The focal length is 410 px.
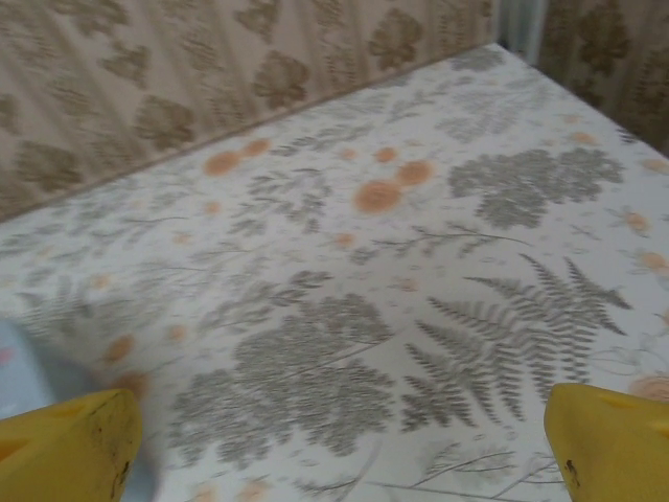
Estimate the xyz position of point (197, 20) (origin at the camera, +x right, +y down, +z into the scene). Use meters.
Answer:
(-0.140, -0.229, 0.402)

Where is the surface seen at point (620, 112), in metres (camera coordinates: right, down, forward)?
(0.281, -0.137, 0.401)

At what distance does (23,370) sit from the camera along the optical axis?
0.706 ft

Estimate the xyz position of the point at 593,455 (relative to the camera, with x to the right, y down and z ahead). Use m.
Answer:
(0.049, 0.040, 0.078)

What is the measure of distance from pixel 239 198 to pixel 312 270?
123mm

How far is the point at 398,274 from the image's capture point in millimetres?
296

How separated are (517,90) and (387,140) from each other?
142mm

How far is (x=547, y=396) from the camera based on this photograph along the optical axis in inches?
8.82

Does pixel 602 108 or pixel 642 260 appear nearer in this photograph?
pixel 642 260

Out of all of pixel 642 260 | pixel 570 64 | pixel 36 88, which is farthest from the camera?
pixel 570 64

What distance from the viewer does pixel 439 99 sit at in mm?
422

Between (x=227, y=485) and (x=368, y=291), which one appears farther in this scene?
(x=368, y=291)

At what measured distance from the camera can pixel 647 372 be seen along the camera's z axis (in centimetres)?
22.1

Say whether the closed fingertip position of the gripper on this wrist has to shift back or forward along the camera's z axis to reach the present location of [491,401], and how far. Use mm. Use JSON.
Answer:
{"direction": "forward", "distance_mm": 135}

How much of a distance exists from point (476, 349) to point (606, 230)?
0.432 feet

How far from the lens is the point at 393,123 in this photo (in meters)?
0.41

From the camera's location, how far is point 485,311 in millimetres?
264

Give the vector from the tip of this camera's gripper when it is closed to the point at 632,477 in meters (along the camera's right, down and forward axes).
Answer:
(0.049, 0.003, -0.025)

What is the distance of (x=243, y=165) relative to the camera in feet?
1.38

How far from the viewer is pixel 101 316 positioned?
0.33m

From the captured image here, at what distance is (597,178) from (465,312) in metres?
0.16

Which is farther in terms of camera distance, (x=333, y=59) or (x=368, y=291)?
(x=333, y=59)

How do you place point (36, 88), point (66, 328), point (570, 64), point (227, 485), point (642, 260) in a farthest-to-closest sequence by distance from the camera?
point (570, 64) > point (36, 88) > point (66, 328) > point (642, 260) > point (227, 485)

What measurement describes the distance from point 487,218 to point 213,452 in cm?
24.8

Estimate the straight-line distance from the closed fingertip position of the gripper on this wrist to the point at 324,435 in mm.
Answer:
160

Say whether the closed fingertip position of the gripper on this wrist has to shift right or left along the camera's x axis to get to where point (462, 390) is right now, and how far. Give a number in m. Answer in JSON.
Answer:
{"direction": "right", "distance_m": 0.071}

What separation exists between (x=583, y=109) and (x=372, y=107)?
201 millimetres
